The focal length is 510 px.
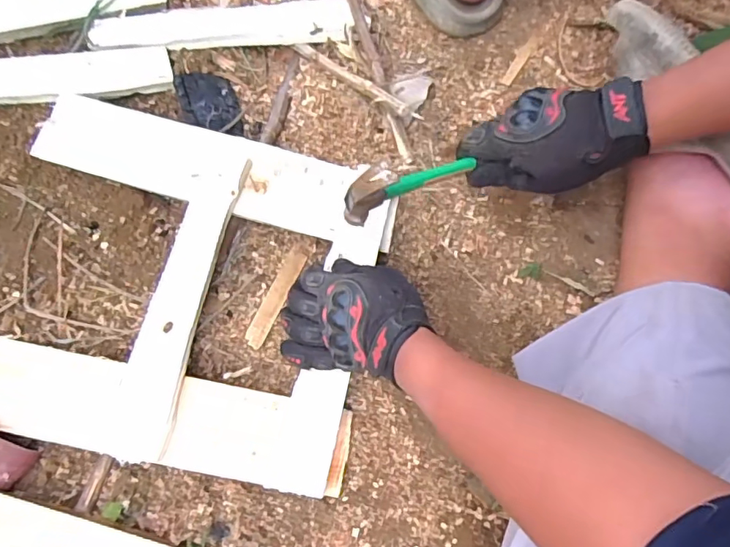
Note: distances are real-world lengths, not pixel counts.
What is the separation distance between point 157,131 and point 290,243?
195 millimetres

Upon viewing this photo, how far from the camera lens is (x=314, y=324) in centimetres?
50.9

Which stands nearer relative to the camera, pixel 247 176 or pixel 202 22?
pixel 247 176

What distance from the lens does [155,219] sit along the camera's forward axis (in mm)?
602

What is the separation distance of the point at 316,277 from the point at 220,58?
322 mm

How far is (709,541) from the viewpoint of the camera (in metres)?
0.23

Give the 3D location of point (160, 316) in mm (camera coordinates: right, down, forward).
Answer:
(-211, 44, 533)

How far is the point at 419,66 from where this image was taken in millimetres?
639

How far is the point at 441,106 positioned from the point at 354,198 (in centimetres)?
23.9

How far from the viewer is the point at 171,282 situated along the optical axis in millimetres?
544

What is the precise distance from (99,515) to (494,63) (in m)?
0.66

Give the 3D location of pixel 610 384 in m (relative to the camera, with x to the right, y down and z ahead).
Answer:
(0.192, 0.087, 0.403)

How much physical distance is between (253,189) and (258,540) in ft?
1.21

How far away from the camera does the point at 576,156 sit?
435 mm

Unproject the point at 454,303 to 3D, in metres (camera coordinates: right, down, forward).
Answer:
(0.098, 0.032, 0.562)

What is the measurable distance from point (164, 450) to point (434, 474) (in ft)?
0.88

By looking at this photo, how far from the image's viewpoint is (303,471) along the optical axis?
0.51m

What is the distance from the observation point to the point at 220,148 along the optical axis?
1.897ft

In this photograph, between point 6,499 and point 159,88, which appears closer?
point 6,499

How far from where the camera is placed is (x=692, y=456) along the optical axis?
0.34 m

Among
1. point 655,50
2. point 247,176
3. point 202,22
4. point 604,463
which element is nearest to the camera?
point 604,463

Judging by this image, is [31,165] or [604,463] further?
[31,165]

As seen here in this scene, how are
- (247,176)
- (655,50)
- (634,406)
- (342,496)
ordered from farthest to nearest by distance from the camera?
(247,176) → (342,496) → (655,50) → (634,406)
